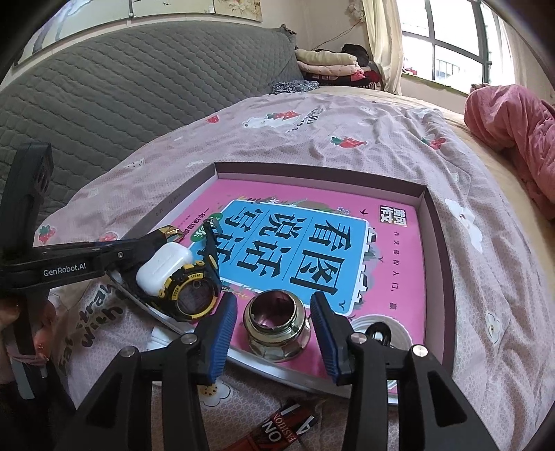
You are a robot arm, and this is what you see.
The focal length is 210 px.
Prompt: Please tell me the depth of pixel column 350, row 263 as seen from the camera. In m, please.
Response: 0.173 meters

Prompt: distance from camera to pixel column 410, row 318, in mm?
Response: 126 millimeters

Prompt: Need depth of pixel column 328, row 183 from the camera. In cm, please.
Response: 25.5 centimeters

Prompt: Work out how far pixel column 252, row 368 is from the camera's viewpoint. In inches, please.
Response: 3.8 inches

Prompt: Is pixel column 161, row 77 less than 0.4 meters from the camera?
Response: No

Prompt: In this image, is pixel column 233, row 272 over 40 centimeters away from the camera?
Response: No

